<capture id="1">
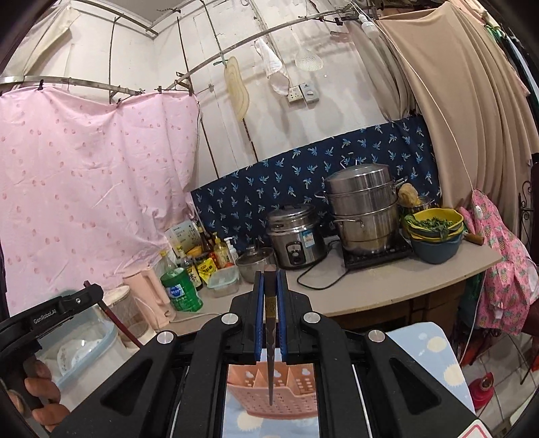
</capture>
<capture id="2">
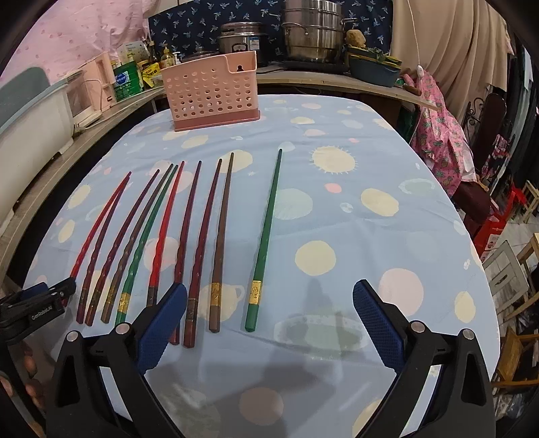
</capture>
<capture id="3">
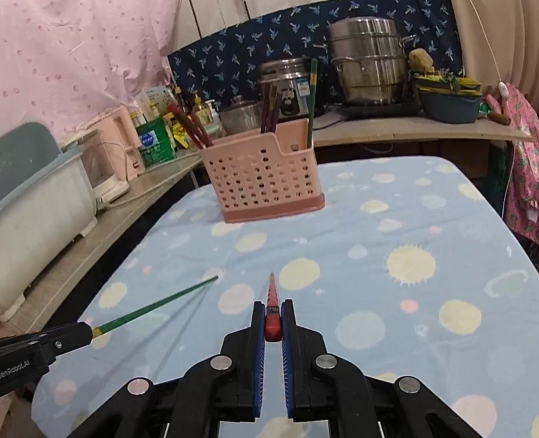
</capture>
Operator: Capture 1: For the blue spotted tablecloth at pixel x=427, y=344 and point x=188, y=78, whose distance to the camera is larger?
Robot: I'd go with point x=188, y=78.
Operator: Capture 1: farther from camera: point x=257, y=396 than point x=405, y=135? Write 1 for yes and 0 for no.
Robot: 0
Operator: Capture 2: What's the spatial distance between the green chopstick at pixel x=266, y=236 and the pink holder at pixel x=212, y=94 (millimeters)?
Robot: Close to 307 mm.
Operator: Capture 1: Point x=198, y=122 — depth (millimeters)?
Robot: The camera is 1200 mm from point x=198, y=122.
